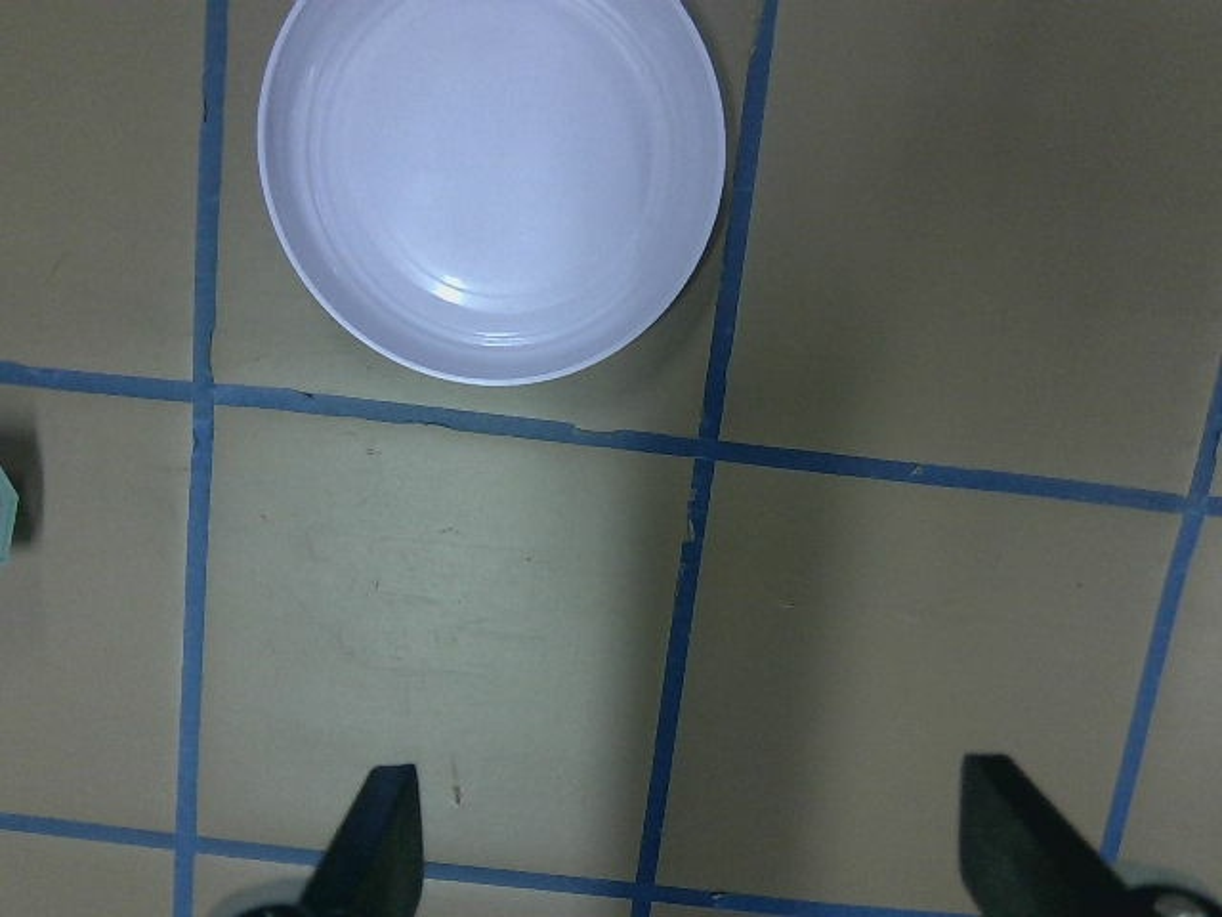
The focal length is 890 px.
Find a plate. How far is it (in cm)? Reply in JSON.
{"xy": [493, 172], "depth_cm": 40.3}
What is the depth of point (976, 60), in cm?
39.9
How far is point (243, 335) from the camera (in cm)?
42.1
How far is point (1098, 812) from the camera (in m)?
0.47
